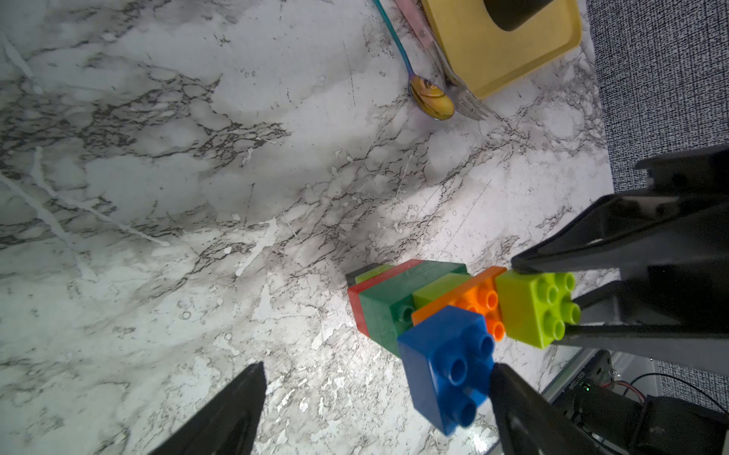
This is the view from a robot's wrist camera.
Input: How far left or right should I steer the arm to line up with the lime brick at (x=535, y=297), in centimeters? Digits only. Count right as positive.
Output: +7.3
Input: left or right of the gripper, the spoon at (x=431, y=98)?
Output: right
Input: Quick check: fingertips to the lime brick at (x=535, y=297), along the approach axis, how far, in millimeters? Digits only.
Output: 28
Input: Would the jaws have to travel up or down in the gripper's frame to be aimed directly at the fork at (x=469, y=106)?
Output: up
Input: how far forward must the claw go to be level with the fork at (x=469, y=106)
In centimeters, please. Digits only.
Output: 24.8
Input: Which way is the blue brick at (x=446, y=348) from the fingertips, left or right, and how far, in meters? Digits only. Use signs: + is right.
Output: +0.024
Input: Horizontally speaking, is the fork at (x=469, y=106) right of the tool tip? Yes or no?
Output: yes
